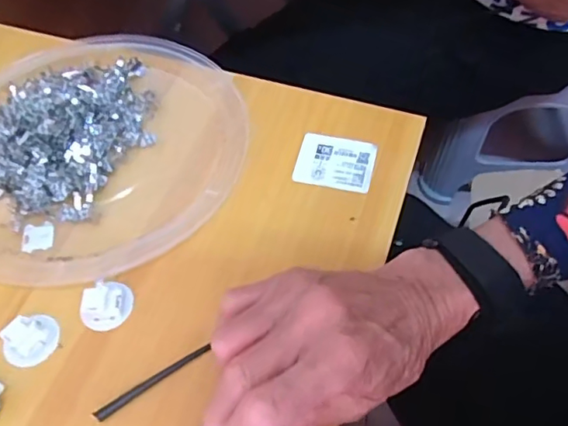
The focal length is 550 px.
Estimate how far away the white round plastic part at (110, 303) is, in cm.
35.2
